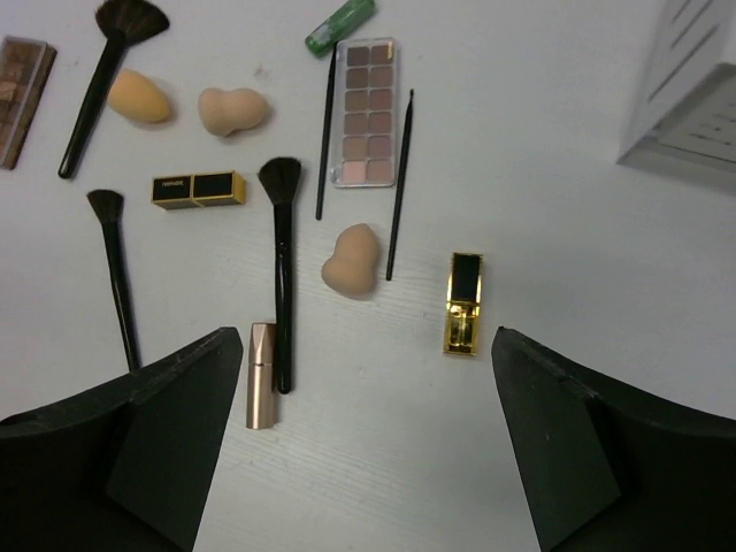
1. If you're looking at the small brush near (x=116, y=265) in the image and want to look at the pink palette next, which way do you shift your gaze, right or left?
Right
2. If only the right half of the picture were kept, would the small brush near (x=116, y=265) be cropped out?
Yes
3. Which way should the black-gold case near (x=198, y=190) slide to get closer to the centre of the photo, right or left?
Right
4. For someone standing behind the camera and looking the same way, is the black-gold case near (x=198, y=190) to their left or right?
Left
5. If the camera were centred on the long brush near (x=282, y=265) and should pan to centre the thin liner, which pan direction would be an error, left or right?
Left
